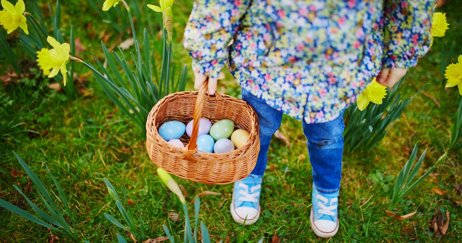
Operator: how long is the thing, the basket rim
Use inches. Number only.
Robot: 9.1
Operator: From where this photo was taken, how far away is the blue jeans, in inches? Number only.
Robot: 34.7
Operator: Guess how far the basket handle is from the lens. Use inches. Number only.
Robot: 29.0
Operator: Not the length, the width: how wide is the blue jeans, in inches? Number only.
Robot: 10.7
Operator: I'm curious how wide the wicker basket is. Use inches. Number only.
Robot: 9.5
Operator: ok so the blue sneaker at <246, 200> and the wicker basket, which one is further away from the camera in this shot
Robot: blue sneaker
